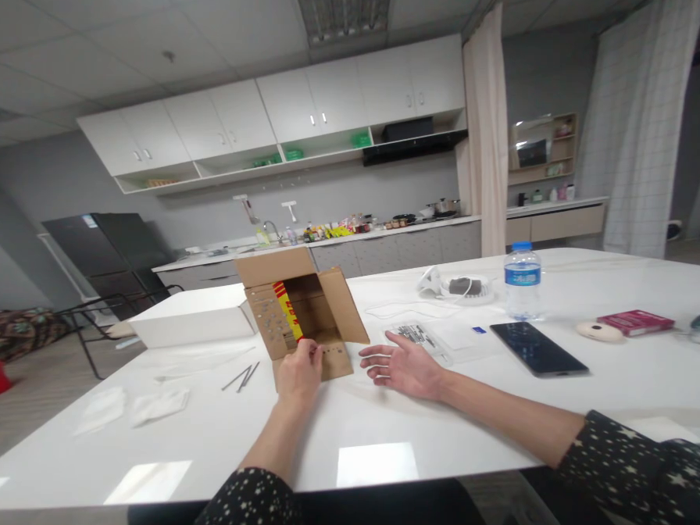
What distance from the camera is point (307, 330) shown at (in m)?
0.634

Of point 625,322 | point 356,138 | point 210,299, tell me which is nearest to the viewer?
point 625,322

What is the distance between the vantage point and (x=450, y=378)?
33.2 cm

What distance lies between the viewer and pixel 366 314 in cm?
72.3

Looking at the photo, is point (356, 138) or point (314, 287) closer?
point (314, 287)

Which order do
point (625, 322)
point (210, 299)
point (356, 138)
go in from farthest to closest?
point (356, 138) → point (210, 299) → point (625, 322)

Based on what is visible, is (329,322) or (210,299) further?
(210,299)

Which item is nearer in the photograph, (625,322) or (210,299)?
(625,322)

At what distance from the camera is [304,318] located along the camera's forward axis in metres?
0.654

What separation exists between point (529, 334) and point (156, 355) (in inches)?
38.93

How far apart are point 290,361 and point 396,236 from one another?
80.80 inches

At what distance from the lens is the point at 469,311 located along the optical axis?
24.40 inches

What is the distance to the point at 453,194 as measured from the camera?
257.8cm

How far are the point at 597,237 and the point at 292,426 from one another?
3585 millimetres

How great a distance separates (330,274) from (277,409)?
11.48 inches

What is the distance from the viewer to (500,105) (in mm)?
1703

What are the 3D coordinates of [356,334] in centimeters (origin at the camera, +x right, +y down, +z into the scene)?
(1.3, 18.6, 46.7)

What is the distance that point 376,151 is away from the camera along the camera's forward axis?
2249 mm

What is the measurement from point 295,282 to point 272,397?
0.343 m

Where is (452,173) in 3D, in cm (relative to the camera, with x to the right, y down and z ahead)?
(105.4, -121.4, 257.9)

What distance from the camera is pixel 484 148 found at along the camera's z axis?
1.989 meters

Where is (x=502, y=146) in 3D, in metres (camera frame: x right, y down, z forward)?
(1.113, -1.122, 1.842)

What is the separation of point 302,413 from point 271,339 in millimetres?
195
